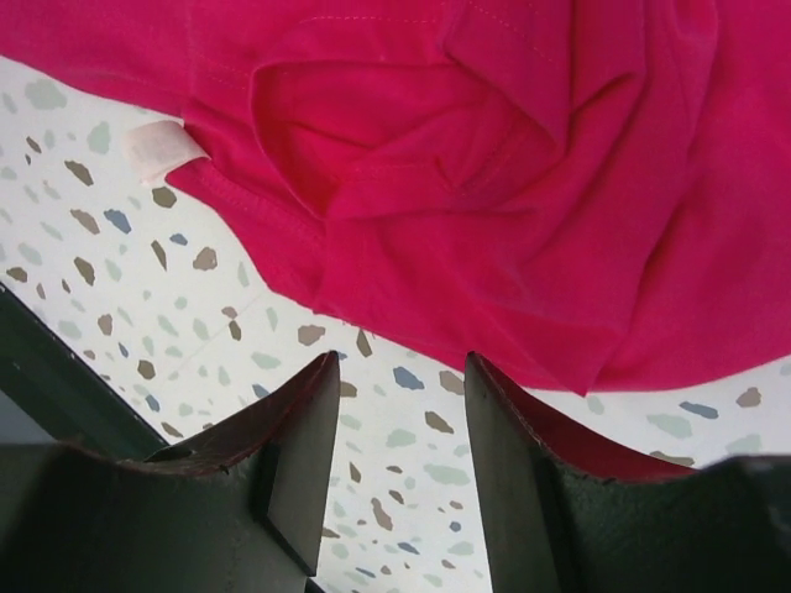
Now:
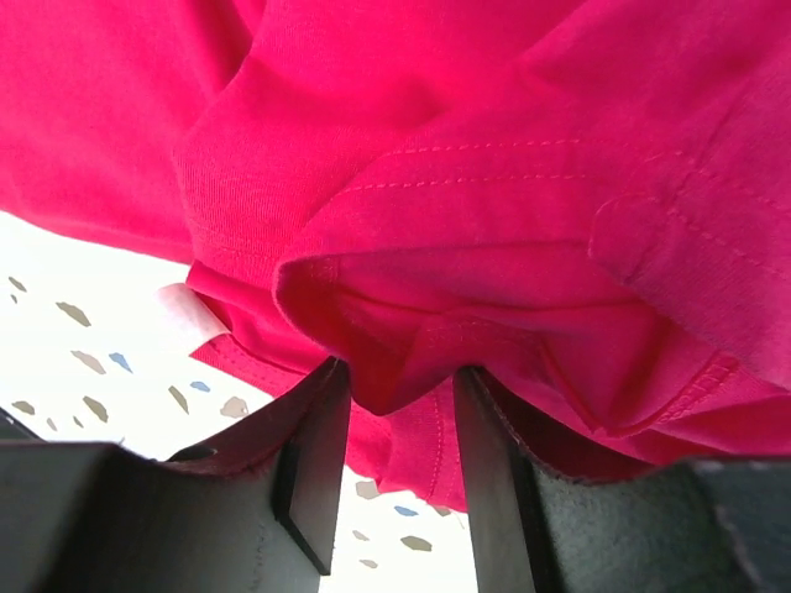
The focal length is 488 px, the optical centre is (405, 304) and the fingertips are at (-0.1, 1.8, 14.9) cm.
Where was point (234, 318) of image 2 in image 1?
[214, 145]
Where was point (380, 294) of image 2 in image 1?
[322, 122]
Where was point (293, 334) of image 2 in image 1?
[259, 157]
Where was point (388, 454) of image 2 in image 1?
[322, 276]
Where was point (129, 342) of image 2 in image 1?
[123, 200]
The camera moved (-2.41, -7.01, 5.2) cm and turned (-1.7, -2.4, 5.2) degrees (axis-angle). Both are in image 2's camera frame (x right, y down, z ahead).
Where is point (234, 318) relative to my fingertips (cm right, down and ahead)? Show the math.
Match in image 1: (214, 145)
Lens distortion: small
Without the rotation = (214, 145) rotated by (1.7, 2.4, -5.2) degrees = (221, 149)
Parallax in y = 149 - 318 = -169 px
Pixels from centre = 149 - 304 = -155 px
Depth = (focal length * move down - pixels from centre * move ahead) / parallax = (488 * (-7.01) - (-155) * 5.2) / (-169) = (-3420.88 - (-806)) / (-169) = -2614.88 / (-169) = 15.5 cm
Right of the camera = (x - centre x) * depth / focal length = (234 - 405) * 15.5 / 488 = -5.4 cm
Down from the camera = (y - centre y) * depth / focal length = (318 - 304) * 15.5 / 488 = 0.4 cm
Offset = (right, down, depth) - fingertips = (-5.4, 0.4, 15.5) - (-0.1, 1.8, 14.9) = (-5.3, -1.4, 0.6) cm
Would the fingertips close on that exact spot? no
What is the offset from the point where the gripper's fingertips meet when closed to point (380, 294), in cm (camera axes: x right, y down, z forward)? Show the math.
Match in image 1: (322, 122)
Lens distortion: small
Without the rotation = (322, 122) rotated by (1.7, 2.4, -5.2) degrees = (325, 114)
Parallax in y = 114 - 294 = -180 px
Pixels from centre = 114 - 304 = -190 px
Depth = (focal length * move down - pixels from centre * move ahead) / parallax = (488 * (-7.01) - (-190) * 5.2) / (-180) = (-3420.88 - (-988)) / (-180) = -2432.88 / (-180) = 13.5 cm
Right of the camera = (x - centre x) * depth / focal length = (380 - 405) * 13.5 / 488 = -0.7 cm
Down from the camera = (y - centre y) * depth / focal length = (294 - 304) * 13.5 / 488 = -0.3 cm
Offset = (right, down, depth) - fingertips = (-0.7, -0.3, 13.5) - (-0.1, 1.8, 14.9) = (-0.6, -2.1, -1.4) cm
Would the fingertips close on that exact spot? no
